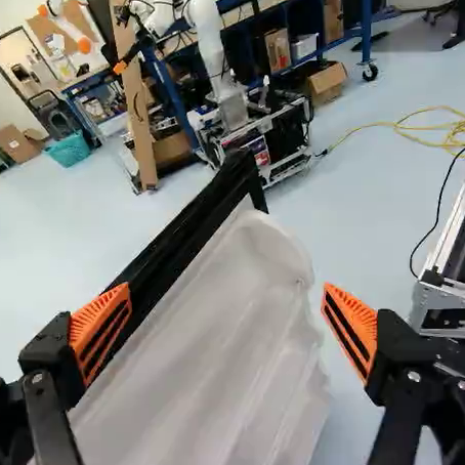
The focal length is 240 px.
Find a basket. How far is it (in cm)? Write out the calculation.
Location: (72, 150)
Edges: (54, 158), (85, 143)
Apparent span = sqrt((85 - 54)**2 + (158 - 143)**2) = 34 px
True span ~ 48.3 cm
Distance = focal length * true span / apparent span = 240 * 48.3 / 34 = 340.9 cm
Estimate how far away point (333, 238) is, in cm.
115.9
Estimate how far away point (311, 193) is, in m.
1.43
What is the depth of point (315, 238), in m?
1.19
